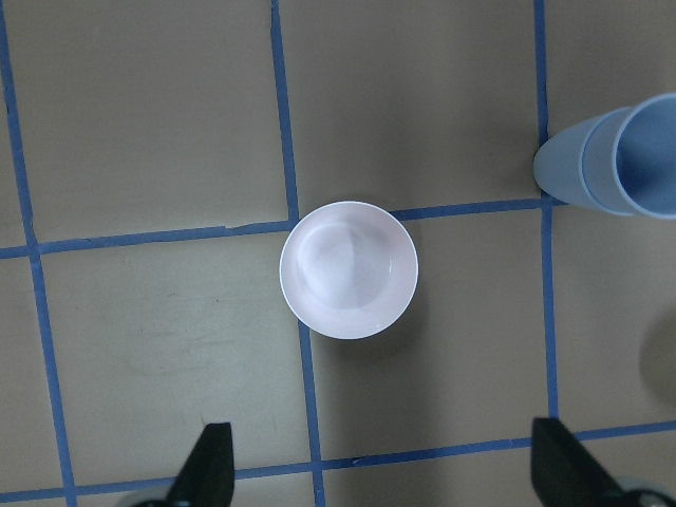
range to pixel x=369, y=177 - 18.0 in
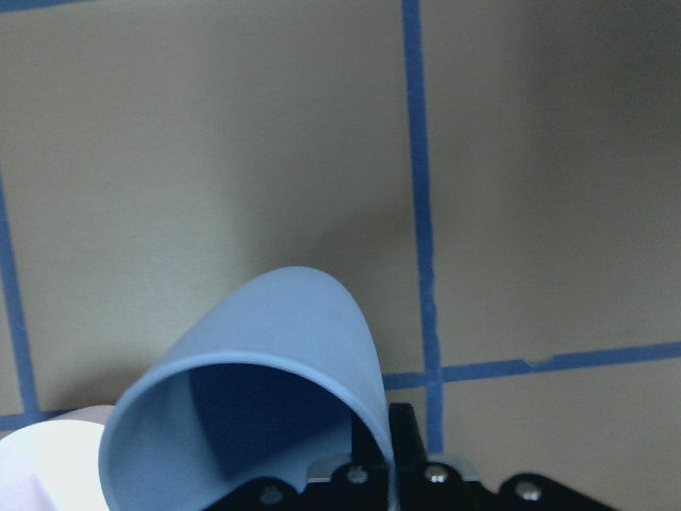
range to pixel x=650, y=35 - 10.6 in
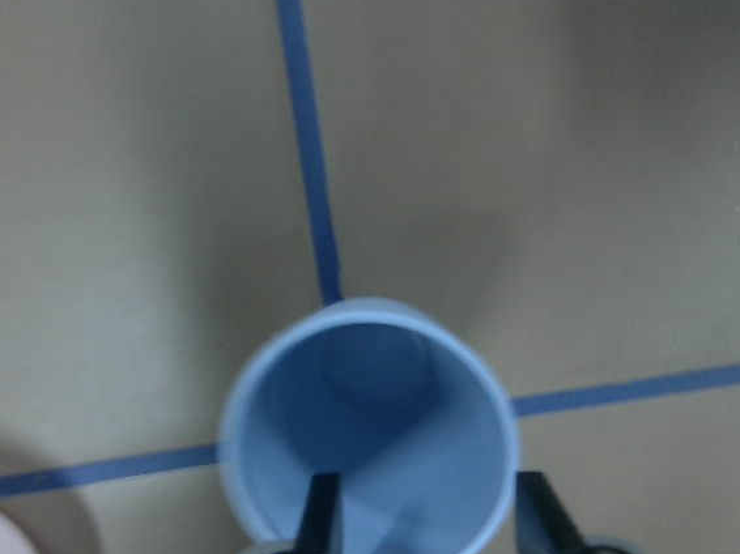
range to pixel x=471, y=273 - 10.3 in
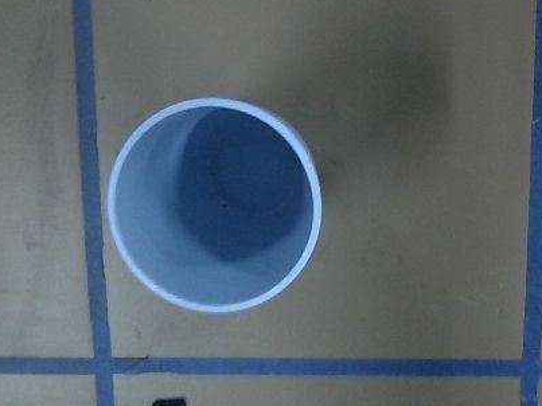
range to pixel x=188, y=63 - 12.9 in
